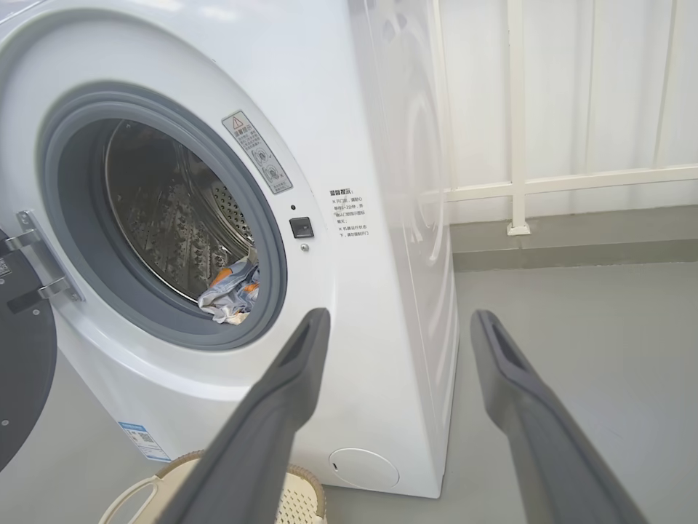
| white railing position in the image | <580, 175> |
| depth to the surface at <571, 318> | 80.7 centimeters |
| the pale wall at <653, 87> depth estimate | 88.3 centimeters |
